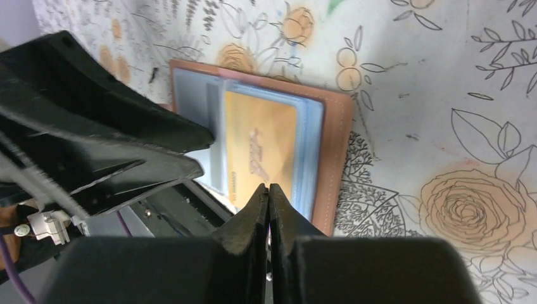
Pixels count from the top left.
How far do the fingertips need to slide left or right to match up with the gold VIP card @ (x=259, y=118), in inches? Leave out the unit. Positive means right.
-0.2
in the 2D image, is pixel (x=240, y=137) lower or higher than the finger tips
Higher
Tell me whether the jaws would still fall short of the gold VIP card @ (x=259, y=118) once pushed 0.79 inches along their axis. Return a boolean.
True
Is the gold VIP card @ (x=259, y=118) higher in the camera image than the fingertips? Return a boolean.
True
